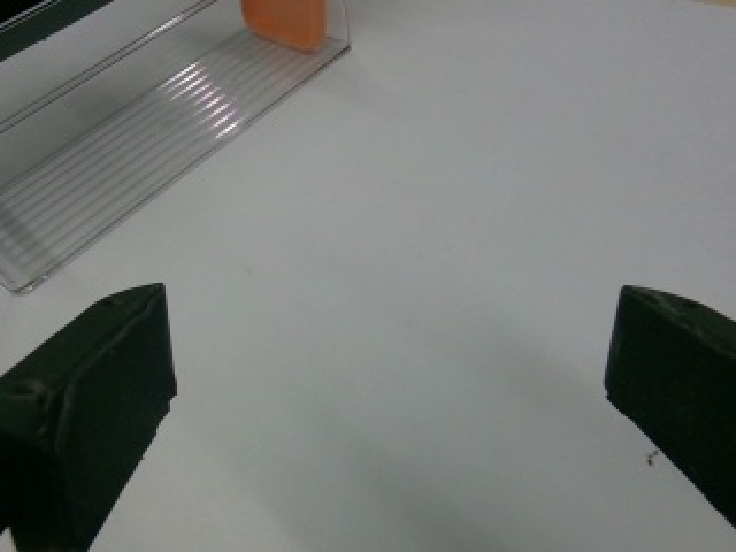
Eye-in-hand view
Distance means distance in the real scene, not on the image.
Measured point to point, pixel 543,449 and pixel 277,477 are 0.09 metres apart.
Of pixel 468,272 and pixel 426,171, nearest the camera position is pixel 468,272.
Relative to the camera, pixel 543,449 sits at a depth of 0.17 metres.
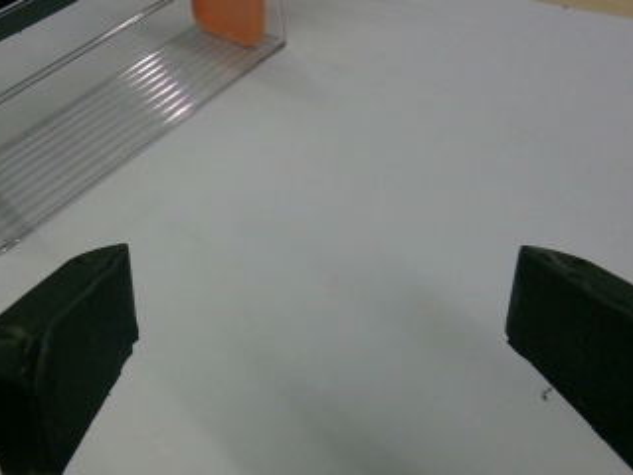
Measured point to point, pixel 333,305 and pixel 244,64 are 0.21 metres apart.
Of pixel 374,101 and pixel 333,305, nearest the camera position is pixel 333,305.
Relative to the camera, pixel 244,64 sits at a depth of 0.32 metres.
